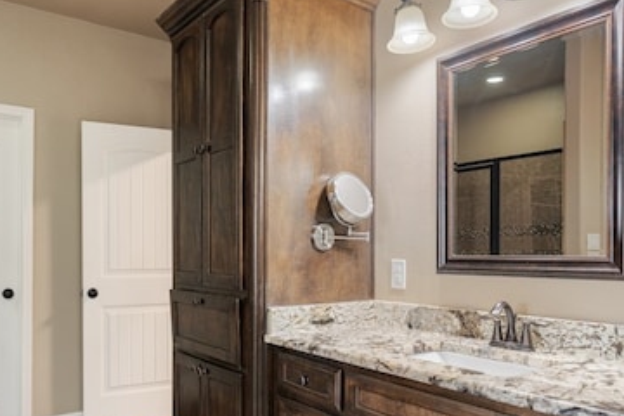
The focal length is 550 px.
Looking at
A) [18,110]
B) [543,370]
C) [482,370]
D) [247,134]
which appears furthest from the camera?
[18,110]

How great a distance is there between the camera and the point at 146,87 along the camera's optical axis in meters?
4.00

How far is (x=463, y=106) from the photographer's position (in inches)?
85.6

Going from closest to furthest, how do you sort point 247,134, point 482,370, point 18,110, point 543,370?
1. point 543,370
2. point 482,370
3. point 247,134
4. point 18,110

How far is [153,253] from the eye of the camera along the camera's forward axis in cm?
380

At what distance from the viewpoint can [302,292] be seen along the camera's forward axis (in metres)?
2.21

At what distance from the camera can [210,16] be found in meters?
2.44

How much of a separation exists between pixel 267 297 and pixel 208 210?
51 centimetres

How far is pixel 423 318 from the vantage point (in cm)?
222

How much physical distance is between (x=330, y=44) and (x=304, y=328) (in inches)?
47.0

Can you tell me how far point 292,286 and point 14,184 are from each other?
2280 mm

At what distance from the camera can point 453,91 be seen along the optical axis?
2222 millimetres

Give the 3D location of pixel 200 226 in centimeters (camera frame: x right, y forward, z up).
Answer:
(-50, 243, -9)

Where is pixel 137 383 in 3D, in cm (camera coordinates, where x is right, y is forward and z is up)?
(-122, 367, -123)

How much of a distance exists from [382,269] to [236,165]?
2.62 feet

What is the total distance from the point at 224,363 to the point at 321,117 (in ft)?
3.64

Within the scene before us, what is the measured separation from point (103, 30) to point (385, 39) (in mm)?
2255

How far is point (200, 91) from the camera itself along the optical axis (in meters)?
2.49

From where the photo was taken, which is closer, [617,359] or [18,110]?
[617,359]

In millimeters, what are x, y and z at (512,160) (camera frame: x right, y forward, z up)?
(710, 2000, 162)

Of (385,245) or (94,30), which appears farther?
(94,30)

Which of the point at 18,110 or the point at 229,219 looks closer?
the point at 229,219

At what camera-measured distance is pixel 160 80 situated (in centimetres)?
406
